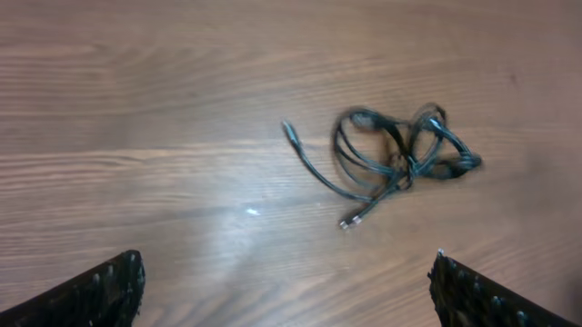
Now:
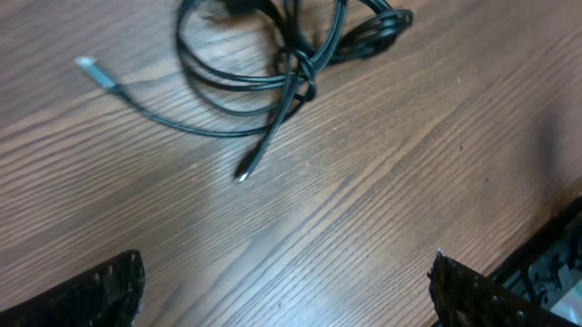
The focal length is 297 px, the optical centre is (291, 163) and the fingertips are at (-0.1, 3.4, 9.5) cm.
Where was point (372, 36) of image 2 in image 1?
[454, 162]
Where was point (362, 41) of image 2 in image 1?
[448, 164]
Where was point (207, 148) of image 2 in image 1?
[329, 196]
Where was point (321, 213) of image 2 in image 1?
[388, 276]
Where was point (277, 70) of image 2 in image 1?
[388, 165]
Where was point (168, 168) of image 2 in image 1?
[302, 198]
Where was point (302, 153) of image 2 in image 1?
[387, 226]
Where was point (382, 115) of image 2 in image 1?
[445, 222]
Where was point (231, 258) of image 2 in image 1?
[318, 280]
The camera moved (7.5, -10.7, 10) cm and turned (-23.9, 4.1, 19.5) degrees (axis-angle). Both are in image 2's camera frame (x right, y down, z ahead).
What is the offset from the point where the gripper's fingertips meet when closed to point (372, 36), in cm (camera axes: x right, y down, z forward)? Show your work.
In image 1: (454, 162)
Lens distortion: small
Without the rotation = (454, 162) rotated by (23.9, -4.1, -19.5) degrees = (414, -24)
Parallax in y = -24 - 36 = -60 px
Pixels from centre = -24 - 163 = -187 px
Depth = (focal length * move down - pixels from centre * move ahead) / parallax = (297 * (-10.7) - (-187) * 10) / (-60) = (-3177.9 - (-1870)) / (-60) = -1307.9 / (-60) = 21.8 cm
Right of the camera = (x - centre x) * depth / focal length = (372 - 291) * 21.8 / 297 = 5.9 cm
Down from the camera = (y - centre y) * depth / focal length = (36 - 163) * 21.8 / 297 = -9.3 cm
Offset = (right, down, depth) - fingertips = (5.9, -9.3, 21.8) - (-0.1, 3.4, 9.5) = (6.0, -12.7, 12.3) cm
Between the fingers? no
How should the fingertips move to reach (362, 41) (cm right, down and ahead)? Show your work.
In image 1: (448, 164)
Lens distortion: small
Without the rotation = (448, 164) rotated by (23.9, -4.1, -19.5) degrees = (408, -19)
Parallax in y = -19 - 41 = -60 px
Pixels from centre = -19 - 163 = -182 px
Depth = (focal length * move down - pixels from centre * move ahead) / parallax = (297 * (-10.7) - (-182) * 10) / (-60) = (-3177.9 - (-1820)) / (-60) = -1357.9 / (-60) = 22.6 cm
Right of the camera = (x - centre x) * depth / focal length = (362 - 291) * 22.6 / 297 = 5.4 cm
Down from the camera = (y - centre y) * depth / focal length = (41 - 163) * 22.6 / 297 = -9.3 cm
Offset = (right, down, depth) - fingertips = (5.4, -9.3, 22.6) - (-0.1, 3.4, 9.5) = (5.5, -12.7, 13.1) cm
Between the fingers? no
